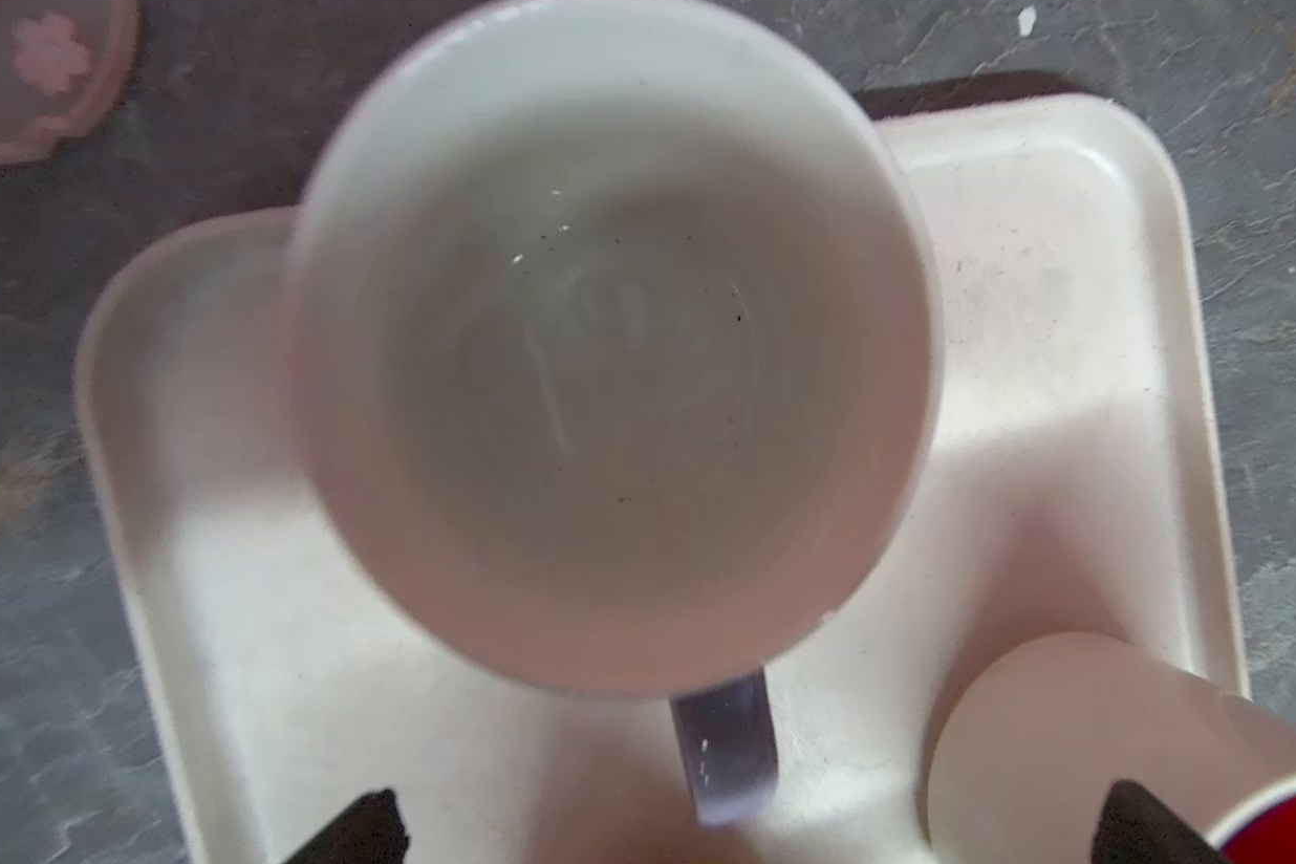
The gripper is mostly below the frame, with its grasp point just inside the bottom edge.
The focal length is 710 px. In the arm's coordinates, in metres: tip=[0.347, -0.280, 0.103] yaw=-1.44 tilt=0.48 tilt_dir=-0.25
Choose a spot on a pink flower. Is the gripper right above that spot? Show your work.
Pink flower: at (55, 59)
Going straight down, the gripper lands at: (719, 760)
Offset right in the image ≈ -0.133 m
Offset up in the image ≈ 0.123 m
Image right, in the arm's axes = (cos(yaw), sin(yaw)) = (cos(-1.44), sin(-1.44)) = (0.130, -0.991)
Image up, in the arm's axes = (-sin(yaw), cos(yaw)) = (0.991, 0.130)
Move = offset right × image right + offset up × image up = -0.133 × (0.130, -0.991) + 0.123 × (0.991, 0.130) = (0.105, 0.148) m
Target = tip + move = (0.347, -0.280) + (0.105, 0.148) = (0.452, -0.132) m
Length of the move = √(0.105² + 0.148²) = 0.181 m
Lined up (within 0.02 m)? 0.181 ≥ 0.02, so no
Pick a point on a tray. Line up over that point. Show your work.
Tray: at (1067, 510)
Going straight down, the gripper lands at: (719, 760)
Offset right in the image ≈ 0.114 m
Offset up in the image ≈ 0.024 m
Image right, in the arm's axes = (cos(yaw), sin(yaw)) = (cos(-1.44), sin(-1.44)) = (0.130, -0.991)
Image up, in the arm's axes = (-sin(yaw), cos(yaw)) = (0.991, 0.130)
Move = offset right × image right + offset up × image up = 0.114 × (0.130, -0.991) + 0.024 × (0.991, 0.130) = (0.039, -0.110) m
Target = tip + move = (0.347, -0.280) + (0.039, -0.110) = (0.386, -0.390) m
Length of the move = √(0.039² + (-0.110)²) = 0.117 m
Lined up already (within 0.02 m)? 0.117 ≥ 0.02, so no
